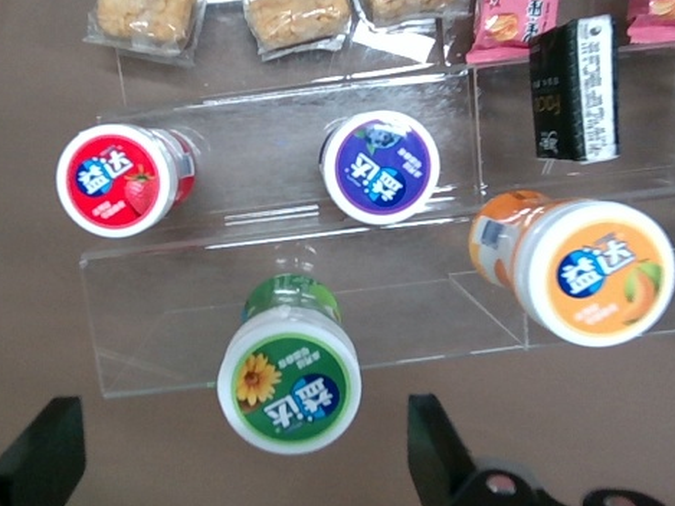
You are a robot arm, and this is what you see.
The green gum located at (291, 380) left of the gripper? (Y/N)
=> N.
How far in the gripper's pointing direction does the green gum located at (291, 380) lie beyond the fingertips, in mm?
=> Still 52 mm.
